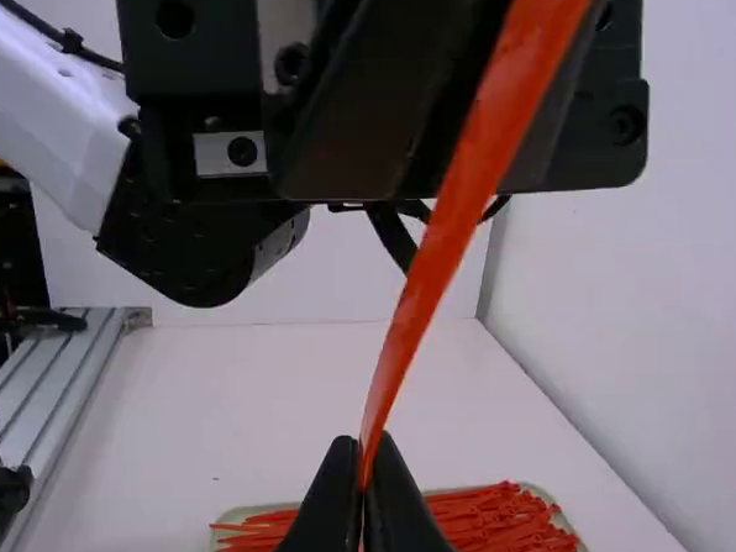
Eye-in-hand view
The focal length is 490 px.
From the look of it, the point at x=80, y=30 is 66.2cm from the camera.
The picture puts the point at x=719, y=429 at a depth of 50.3cm.
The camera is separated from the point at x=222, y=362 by 75.6cm.
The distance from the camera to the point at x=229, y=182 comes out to 10.5cm.
